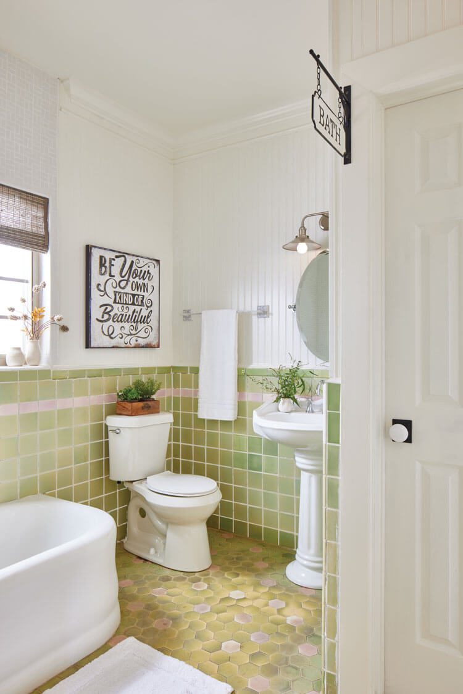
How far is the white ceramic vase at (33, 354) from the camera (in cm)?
248.8
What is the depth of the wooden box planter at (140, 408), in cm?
283.2
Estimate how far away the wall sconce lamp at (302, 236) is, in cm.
266.4
